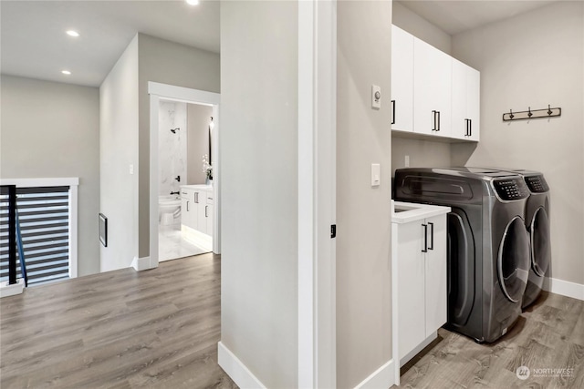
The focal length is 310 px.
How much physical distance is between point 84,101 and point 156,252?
3.57 m

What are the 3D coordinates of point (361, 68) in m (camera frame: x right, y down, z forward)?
(0.32, -0.58, 1.44)

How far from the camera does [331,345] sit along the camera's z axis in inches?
50.1

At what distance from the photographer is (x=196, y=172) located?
6.57m

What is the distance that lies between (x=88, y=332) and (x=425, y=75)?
3.14 m

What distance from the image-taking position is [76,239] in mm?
5285

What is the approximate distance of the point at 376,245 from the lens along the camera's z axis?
1.55 meters

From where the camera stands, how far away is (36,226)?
5.37 meters

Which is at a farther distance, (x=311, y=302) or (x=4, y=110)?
(x=4, y=110)

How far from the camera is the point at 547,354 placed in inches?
75.0

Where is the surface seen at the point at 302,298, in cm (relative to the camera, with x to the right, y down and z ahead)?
(4, 41, 124)

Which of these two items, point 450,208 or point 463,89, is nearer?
point 450,208

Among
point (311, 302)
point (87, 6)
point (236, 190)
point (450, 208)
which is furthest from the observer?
point (87, 6)

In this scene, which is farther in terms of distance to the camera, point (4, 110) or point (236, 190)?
point (4, 110)

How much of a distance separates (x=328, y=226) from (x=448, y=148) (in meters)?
2.83

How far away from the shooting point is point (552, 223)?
2898 millimetres

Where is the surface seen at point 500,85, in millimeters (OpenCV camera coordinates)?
(2076, -1090, 3109)

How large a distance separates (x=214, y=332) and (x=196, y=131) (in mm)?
5056

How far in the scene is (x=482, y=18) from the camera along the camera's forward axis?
3043mm

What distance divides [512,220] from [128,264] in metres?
3.91

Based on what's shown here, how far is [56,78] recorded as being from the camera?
5004 mm

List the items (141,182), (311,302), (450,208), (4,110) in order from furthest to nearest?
(4,110)
(141,182)
(450,208)
(311,302)

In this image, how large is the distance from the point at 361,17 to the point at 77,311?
290 centimetres
